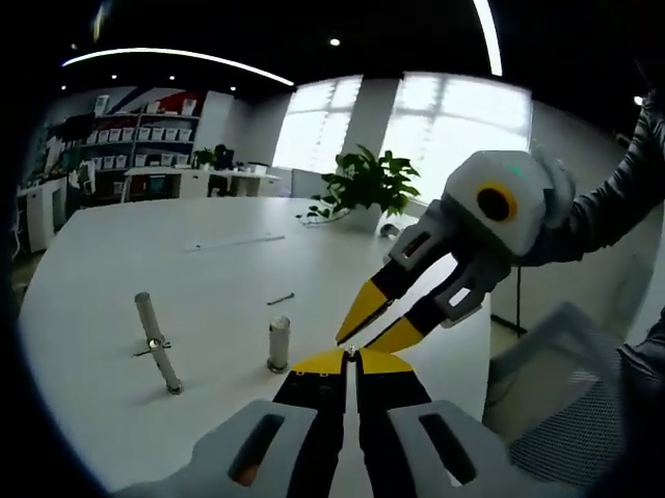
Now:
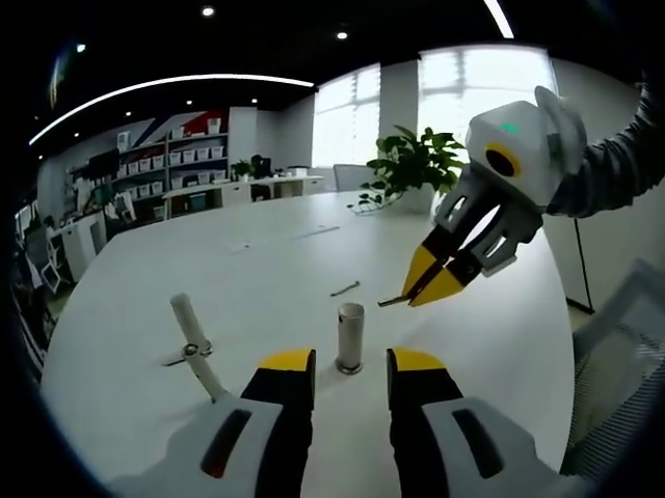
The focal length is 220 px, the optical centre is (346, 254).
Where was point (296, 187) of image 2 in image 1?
[253, 184]
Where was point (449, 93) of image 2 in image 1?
[422, 116]
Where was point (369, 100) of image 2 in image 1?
[342, 109]
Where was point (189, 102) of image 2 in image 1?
[172, 77]
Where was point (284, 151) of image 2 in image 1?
[248, 146]
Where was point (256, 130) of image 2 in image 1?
[227, 119]
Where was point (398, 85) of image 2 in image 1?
[374, 100]
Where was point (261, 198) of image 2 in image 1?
[217, 191]
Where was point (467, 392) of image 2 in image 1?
hidden
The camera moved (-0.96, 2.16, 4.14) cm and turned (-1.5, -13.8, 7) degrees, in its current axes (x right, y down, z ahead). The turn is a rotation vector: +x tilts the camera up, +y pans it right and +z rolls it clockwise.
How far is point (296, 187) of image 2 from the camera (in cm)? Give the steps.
Same point in image 1: (253, 184)
Lens distortion: too large to triangulate
Depth ~ 328.6 cm
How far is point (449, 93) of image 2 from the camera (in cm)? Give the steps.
Same point in image 1: (422, 116)
Lens distortion: too large to triangulate
Depth ~ 194.9 cm
